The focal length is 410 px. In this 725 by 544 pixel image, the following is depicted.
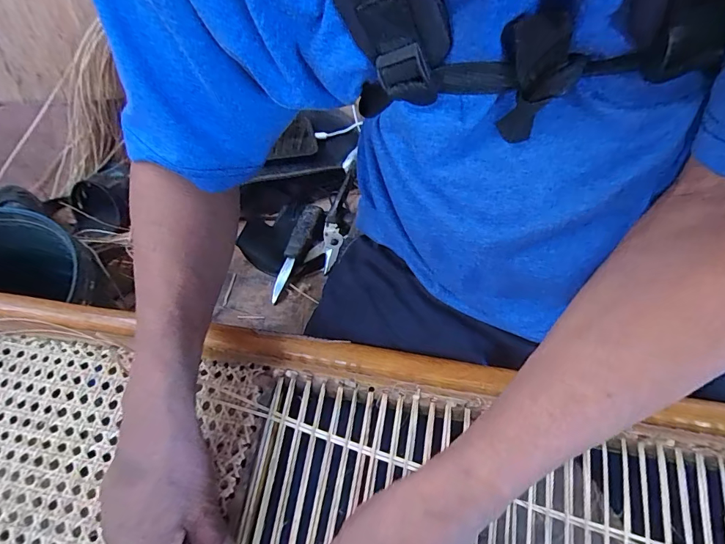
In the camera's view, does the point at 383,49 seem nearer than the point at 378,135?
Yes

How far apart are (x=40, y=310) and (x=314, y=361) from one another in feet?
0.860

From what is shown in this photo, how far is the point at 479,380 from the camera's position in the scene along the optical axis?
330 mm

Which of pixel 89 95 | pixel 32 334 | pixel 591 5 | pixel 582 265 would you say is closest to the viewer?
pixel 591 5

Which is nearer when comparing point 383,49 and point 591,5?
point 591,5

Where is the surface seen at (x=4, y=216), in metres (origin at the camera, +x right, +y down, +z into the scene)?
(-0.507, -0.077, 0.579)

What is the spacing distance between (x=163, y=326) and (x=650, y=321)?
279 millimetres

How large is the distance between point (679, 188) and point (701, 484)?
0.747 feet

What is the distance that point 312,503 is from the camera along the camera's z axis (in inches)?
11.83

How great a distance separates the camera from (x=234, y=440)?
0.320 metres

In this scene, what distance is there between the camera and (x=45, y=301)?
0.385 metres

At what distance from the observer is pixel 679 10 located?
16.7cm

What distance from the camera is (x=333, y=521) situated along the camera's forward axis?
0.963 ft

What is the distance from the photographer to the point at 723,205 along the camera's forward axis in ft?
0.614

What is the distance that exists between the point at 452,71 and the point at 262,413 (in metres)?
0.279

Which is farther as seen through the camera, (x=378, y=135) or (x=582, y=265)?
(x=378, y=135)

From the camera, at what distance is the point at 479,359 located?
354mm

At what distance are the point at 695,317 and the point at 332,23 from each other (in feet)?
0.736

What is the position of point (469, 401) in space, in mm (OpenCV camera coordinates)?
(86, 105, 327)

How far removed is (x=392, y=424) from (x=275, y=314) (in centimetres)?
20.1

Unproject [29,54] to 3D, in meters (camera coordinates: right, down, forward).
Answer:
(-0.668, -0.434, 0.832)

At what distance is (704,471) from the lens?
294mm

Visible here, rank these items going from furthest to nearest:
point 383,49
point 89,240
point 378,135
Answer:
point 89,240 > point 378,135 > point 383,49
